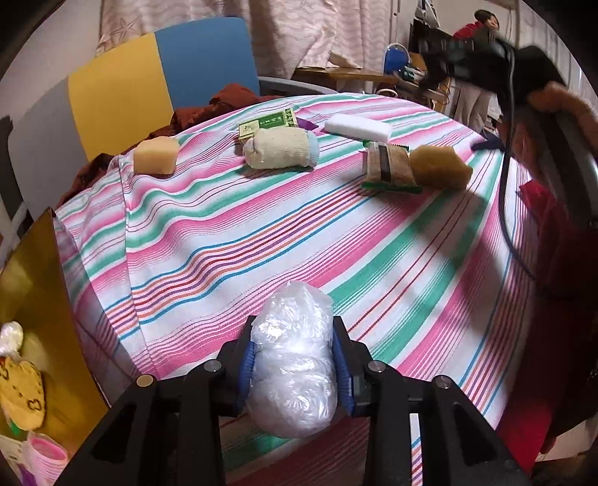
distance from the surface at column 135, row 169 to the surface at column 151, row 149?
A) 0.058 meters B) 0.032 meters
B)
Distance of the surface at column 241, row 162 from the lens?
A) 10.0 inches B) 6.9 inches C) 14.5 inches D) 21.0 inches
A)
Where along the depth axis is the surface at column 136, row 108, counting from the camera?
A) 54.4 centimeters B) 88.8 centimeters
A)
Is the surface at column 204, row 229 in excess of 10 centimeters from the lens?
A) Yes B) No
A)
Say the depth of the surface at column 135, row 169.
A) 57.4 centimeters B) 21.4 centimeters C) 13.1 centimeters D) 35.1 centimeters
B)
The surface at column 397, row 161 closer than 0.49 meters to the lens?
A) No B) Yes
B)
